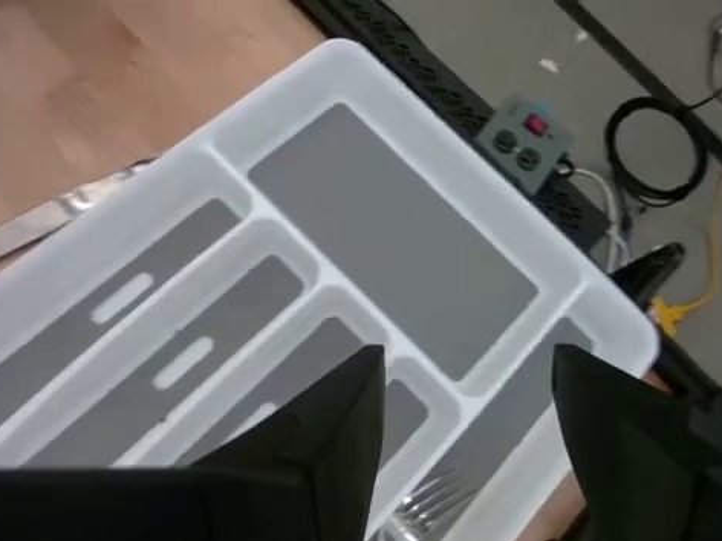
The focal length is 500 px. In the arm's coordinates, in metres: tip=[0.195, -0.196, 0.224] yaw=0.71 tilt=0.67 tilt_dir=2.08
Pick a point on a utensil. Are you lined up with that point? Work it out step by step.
Utensil: at (43, 220)
Spot straight below the gripper: (380, 408)
Error right in the image ≈ -0.222 m
Error up in the image ≈ 0.114 m
Image right, in the arm's axes = (cos(yaw), sin(yaw)) = (cos(0.71), sin(0.71)) = (0.758, 0.652)
Image up, in the arm's axes = (-sin(yaw), cos(yaw)) = (-0.652, 0.758)
Move = error right × image right + error up × image up = -0.222 × (0.758, 0.652) + 0.114 × (-0.652, 0.758) = (-0.243, -0.058) m
Target = tip + move = (0.195, -0.196) + (-0.243, -0.058) = (-0.048, -0.254) m
Distance to move = √((-0.243)² + (-0.058)²) = 0.250 m
Lined up (within 0.02 m)? 0.250 ≥ 0.02, so no
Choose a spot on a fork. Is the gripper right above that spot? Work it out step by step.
Fork: at (435, 503)
Spot straight below the gripper: (380, 408)
Error right in the image ≈ 0.036 m
Error up in the image ≈ -0.058 m
Image right, in the arm's axes = (cos(yaw), sin(yaw)) = (cos(0.71), sin(0.71)) = (0.758, 0.652)
Image up, in the arm's axes = (-sin(yaw), cos(yaw)) = (-0.652, 0.758)
Move = error right × image right + error up × image up = 0.036 × (0.758, 0.652) + (-0.058) × (-0.652, 0.758) = (0.065, -0.020) m
Target = tip + move = (0.195, -0.196) + (0.065, -0.020) = (0.260, -0.216) m
Distance to move = √(0.065² + (-0.020)²) = 0.068 m
Lined up (within 0.02 m)? 0.068 ≥ 0.02, so no
